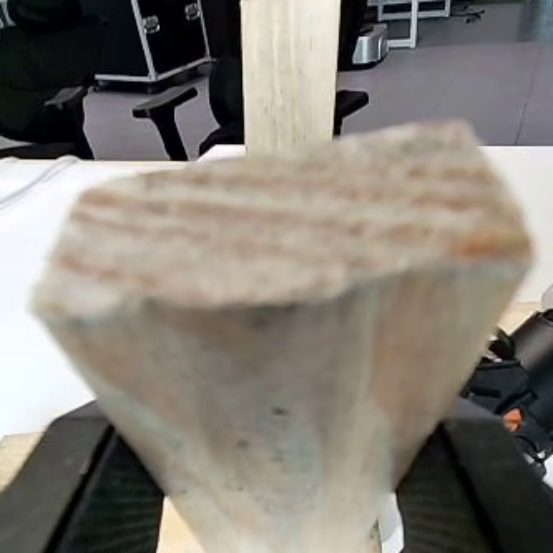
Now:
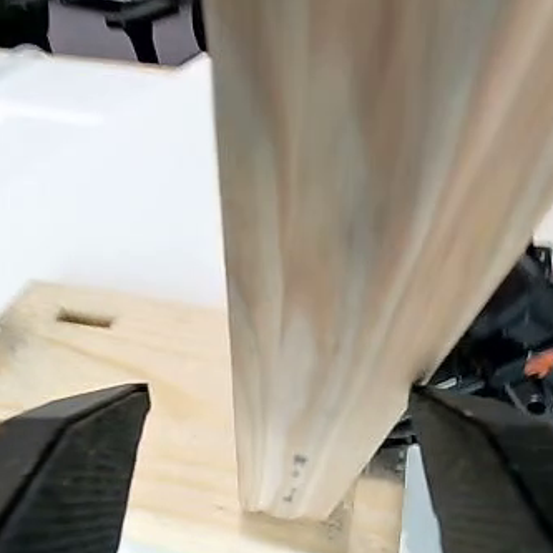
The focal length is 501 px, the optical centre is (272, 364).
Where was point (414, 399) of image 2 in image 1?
on the gripper
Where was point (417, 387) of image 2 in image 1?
on the gripper
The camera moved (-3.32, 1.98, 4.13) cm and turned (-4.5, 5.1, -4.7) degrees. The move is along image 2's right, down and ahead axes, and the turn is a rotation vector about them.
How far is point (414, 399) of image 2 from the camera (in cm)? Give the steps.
In image 1: it moves with the camera, so can't triangulate
Depth ≈ 9.1 cm
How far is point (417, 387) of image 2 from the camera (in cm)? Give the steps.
In image 1: it moves with the camera, so can't triangulate
Depth ≈ 9.1 cm
